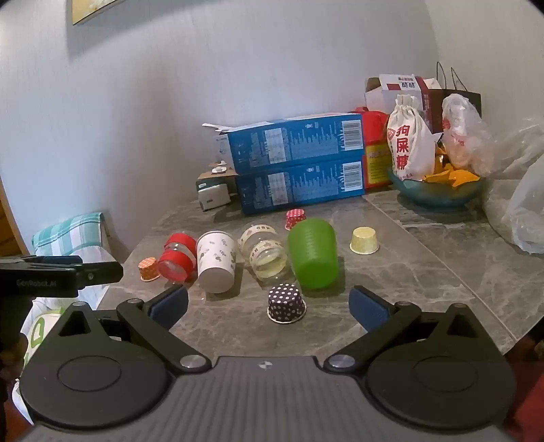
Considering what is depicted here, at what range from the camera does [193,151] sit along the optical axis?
0.785 metres

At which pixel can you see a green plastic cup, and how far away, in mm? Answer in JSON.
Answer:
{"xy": [313, 253], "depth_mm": 320}

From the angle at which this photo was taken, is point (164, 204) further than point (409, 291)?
Yes

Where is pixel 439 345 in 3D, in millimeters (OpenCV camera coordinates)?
(48, 33, 55)

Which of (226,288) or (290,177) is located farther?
(290,177)

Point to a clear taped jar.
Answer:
(263, 250)

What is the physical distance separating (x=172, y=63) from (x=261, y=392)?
89.0 cm

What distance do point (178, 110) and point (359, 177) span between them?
59.3 cm

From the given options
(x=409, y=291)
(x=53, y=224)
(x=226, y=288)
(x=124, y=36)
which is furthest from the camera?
(x=53, y=224)

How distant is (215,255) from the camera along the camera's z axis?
36.1 centimetres

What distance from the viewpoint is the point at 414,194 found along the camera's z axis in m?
0.454

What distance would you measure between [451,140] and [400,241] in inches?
9.93

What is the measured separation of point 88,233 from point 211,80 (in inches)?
26.83

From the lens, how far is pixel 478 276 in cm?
26.7

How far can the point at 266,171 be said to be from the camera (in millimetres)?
576

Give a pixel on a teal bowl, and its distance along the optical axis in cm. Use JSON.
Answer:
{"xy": [438, 191], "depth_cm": 40.6}

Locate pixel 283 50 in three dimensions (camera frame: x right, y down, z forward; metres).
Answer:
(0.044, -0.570, 0.672)

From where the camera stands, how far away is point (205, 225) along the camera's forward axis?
0.624 metres

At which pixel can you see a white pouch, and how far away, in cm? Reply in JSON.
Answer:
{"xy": [410, 135], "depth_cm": 44.1}

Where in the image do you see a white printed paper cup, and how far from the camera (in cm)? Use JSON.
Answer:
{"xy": [216, 261], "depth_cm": 35.1}

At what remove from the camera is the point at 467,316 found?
6.6 centimetres

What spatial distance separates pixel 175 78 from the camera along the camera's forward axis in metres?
0.678
